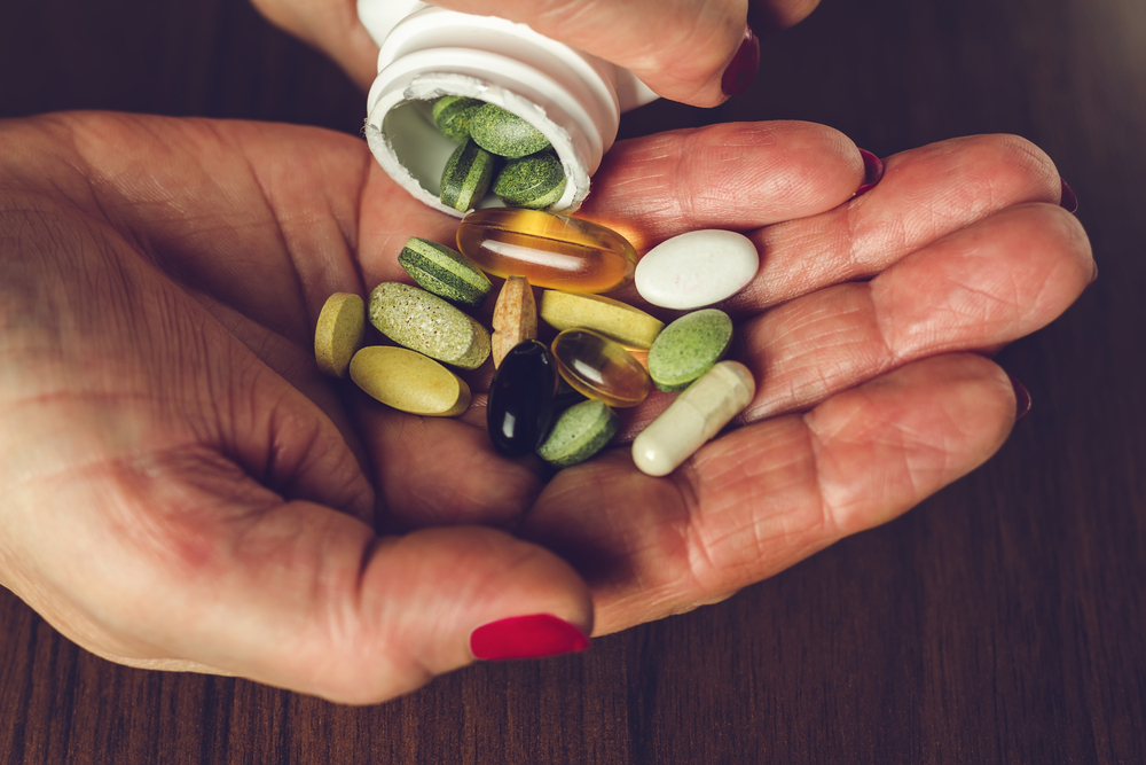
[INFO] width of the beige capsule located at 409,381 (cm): 0.8
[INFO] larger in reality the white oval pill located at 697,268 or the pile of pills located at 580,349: pile of pills
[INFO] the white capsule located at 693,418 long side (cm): 1.9
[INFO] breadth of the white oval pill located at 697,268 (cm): 1.1
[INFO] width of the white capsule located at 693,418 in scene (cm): 0.7
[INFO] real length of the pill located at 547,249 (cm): 2.7
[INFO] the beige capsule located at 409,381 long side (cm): 1.7
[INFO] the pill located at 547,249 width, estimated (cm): 1.1
